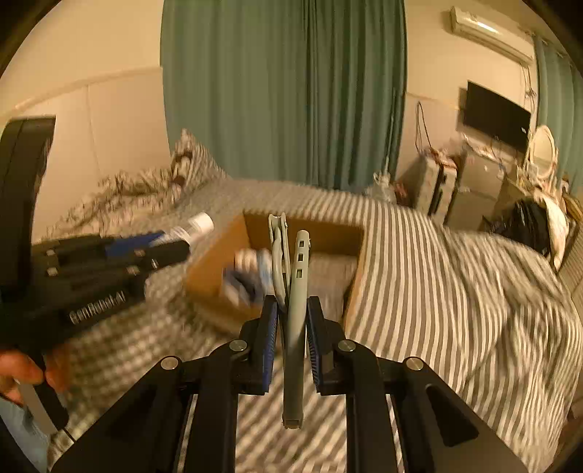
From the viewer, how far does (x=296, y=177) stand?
2.08 metres

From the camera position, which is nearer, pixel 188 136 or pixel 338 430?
pixel 338 430

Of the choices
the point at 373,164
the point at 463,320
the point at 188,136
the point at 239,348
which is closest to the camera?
the point at 239,348

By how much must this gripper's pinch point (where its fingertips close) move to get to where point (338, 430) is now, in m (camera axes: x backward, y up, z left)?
(-0.059, -0.178, -0.053)

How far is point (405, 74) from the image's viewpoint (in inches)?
53.38

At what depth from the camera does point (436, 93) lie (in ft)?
4.31

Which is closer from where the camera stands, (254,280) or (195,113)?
(254,280)

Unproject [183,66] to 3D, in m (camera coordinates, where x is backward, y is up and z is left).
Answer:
(-0.666, 0.780, 0.471)

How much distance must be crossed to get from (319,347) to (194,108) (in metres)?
1.13

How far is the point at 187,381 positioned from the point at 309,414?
0.745ft

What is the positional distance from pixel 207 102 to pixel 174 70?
0.934 ft

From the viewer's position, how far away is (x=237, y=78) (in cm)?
99.0

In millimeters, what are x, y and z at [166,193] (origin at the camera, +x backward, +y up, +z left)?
(-547, 142, 346)

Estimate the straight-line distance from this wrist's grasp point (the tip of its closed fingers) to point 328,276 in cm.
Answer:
19.7

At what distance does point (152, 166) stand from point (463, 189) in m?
1.96

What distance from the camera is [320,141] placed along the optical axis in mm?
2083

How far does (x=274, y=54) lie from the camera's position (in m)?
1.17

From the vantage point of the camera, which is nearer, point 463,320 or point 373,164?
point 463,320

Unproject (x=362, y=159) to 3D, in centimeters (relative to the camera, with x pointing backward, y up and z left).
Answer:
(-200.2, 82.0, -69.2)

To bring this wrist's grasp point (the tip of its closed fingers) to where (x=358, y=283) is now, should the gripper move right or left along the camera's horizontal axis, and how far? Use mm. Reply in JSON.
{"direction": "right", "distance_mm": 80}

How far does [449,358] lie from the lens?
247 mm

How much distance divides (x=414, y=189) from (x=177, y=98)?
191.3 cm

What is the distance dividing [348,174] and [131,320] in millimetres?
2221

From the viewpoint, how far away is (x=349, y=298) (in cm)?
24.0

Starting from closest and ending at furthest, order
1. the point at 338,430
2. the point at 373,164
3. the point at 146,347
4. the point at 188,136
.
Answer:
1. the point at 338,430
2. the point at 146,347
3. the point at 188,136
4. the point at 373,164

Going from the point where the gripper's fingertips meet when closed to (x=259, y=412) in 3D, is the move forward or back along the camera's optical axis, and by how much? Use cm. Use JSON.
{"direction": "forward", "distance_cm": 8.9}

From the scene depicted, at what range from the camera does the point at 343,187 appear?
2.23m
